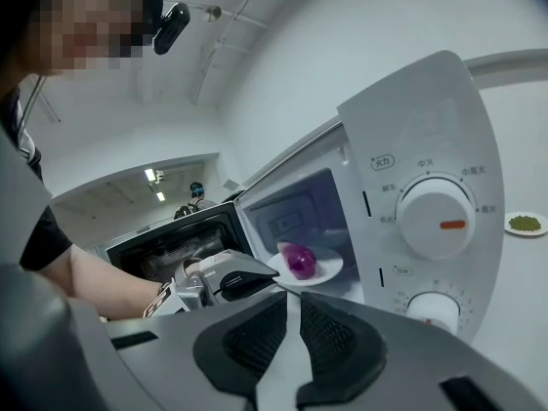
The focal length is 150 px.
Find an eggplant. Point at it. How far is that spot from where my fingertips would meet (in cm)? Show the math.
Where the fingertips would meet: pixel (286, 290), depth ≈ 10.7 cm
Eggplant: pixel (302, 260), depth ≈ 21.4 cm
Ahead = object depth − fingertip depth = 21.4 − 10.7 = 10.7 cm
Right of the fingertips ≈ 1.7 cm
Down from the fingertips ≈ 0.5 cm
Straight-line distance = √(ahead² + right² + down²) = √(10.7² + 1.7² + 0.5²) = 10.8 cm
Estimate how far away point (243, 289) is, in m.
0.209
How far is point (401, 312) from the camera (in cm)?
9.6
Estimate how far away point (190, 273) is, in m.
0.169
